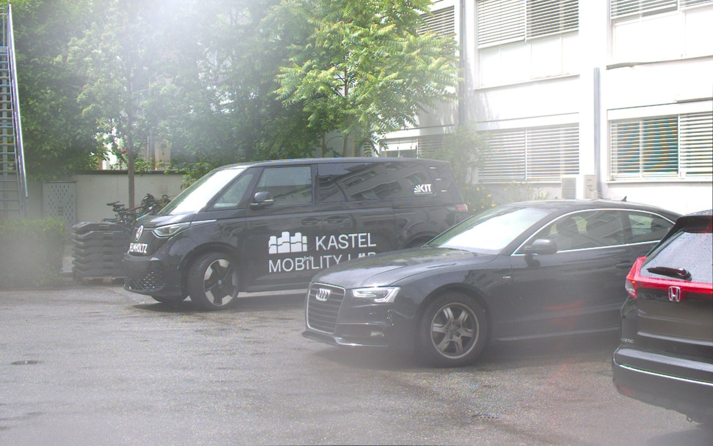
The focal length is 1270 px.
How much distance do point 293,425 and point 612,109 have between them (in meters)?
18.2

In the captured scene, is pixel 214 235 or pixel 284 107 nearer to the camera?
pixel 214 235

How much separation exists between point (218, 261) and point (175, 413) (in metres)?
7.22

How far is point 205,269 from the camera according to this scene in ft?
51.4

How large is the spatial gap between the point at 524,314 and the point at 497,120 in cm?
1889

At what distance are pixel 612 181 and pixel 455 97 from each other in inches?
272

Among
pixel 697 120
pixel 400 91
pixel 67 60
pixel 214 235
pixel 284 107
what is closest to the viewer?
pixel 214 235

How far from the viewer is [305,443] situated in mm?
7710

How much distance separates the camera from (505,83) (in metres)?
29.5

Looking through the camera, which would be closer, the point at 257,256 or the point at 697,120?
the point at 257,256

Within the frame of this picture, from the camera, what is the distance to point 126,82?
2689 cm

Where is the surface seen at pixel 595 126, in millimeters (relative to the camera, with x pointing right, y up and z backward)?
(4916, 1854, -25911)

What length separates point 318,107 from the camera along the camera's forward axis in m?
26.4

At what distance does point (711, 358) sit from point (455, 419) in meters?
2.34

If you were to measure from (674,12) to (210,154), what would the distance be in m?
11.4

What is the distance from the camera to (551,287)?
11.0 meters

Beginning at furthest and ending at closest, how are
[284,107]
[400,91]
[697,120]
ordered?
[284,107] → [400,91] → [697,120]

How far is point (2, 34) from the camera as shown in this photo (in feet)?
104

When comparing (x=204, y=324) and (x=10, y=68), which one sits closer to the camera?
(x=204, y=324)

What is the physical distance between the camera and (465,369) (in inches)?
420

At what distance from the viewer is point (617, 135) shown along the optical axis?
994 inches

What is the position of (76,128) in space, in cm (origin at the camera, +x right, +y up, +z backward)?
(-697, 223, -3191)

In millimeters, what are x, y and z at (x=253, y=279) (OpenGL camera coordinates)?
(-1268, -762, -16087)
